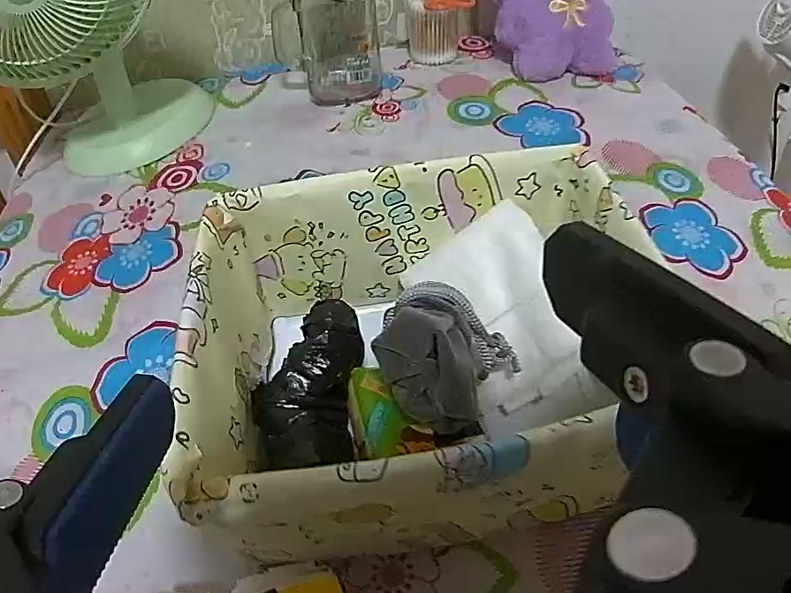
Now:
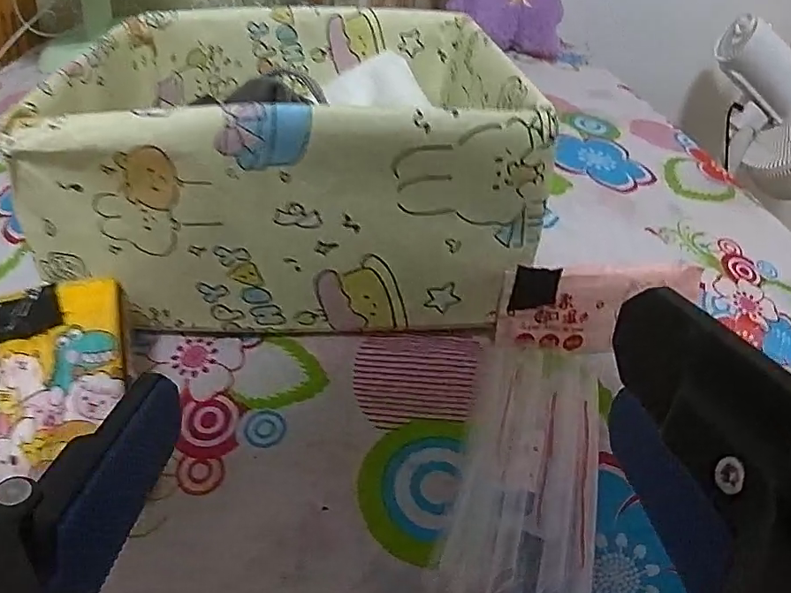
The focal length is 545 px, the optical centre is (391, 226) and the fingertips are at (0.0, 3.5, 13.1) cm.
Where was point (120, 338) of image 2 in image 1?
out of view
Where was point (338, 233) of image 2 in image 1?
[535, 494]
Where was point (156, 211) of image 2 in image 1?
[367, 523]
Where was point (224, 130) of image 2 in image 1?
[446, 479]
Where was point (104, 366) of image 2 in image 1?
out of view
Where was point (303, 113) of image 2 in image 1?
[520, 447]
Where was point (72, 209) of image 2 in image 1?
[275, 534]
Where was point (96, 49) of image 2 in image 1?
[195, 286]
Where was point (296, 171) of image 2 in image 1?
[509, 479]
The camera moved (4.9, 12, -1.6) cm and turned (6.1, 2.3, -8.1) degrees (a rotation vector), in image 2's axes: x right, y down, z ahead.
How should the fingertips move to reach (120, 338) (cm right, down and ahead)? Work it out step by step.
In image 1: out of view, so can't triangulate
Estimated depth ≈ 15.8 cm
Right of the camera ≈ -8.8 cm
Down from the camera ≈ 3.6 cm
Offset = (right, down, depth) - fingertips = (-8.8, 3.6, 15.8) - (0.0, 3.5, 13.1) = (-8.8, 0.1, 2.7) cm
Would closing now pinch that exact spot? no
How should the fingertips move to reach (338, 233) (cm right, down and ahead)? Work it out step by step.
In image 1: (535, 494)
Lens distortion: too large to triangulate
Estimated depth ≈ 18.5 cm
Right of the camera = (x - centre x) · depth / focal length = (338 - 391) · 18.5 / 545 = -1.8 cm
Down from the camera = (y - centre y) · depth / focal length = (233 - 226) · 18.5 / 545 = 0.2 cm
Offset = (right, down, depth) - fingertips = (-1.8, 0.2, 18.5) - (0.0, 3.5, 13.1) = (-1.8, -3.3, 5.4) cm
Would closing now pinch that exact spot? no
